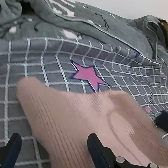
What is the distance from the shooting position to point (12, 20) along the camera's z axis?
25.5 cm

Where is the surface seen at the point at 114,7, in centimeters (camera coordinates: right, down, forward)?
(22.7, -49.9, 68.8)

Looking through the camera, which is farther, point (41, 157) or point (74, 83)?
point (74, 83)

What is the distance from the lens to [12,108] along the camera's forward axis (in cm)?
18.0

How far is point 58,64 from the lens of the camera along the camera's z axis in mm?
310

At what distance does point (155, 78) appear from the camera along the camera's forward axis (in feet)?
1.724

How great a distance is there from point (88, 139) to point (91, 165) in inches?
1.03

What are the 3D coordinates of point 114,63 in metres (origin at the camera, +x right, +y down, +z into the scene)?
(0.116, -0.077, 0.444)

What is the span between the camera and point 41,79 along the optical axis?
9.95 inches

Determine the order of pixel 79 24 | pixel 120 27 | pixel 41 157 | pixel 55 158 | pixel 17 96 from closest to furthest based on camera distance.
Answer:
pixel 55 158
pixel 41 157
pixel 17 96
pixel 79 24
pixel 120 27

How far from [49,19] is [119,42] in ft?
0.797

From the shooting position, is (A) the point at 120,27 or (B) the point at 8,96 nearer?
(B) the point at 8,96

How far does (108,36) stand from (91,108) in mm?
294

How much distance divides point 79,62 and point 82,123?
0.239 m

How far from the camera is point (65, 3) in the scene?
1.316 ft

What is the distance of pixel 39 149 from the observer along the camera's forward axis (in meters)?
0.146

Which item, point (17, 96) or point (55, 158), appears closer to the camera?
point (55, 158)

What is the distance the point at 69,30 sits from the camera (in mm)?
338

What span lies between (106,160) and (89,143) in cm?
3.3

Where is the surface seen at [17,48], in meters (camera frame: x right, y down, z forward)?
(-0.142, -0.086, 0.240)

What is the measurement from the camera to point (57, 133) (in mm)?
130

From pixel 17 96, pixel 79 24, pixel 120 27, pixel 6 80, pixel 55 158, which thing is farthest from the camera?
pixel 120 27

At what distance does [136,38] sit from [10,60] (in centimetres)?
49.9
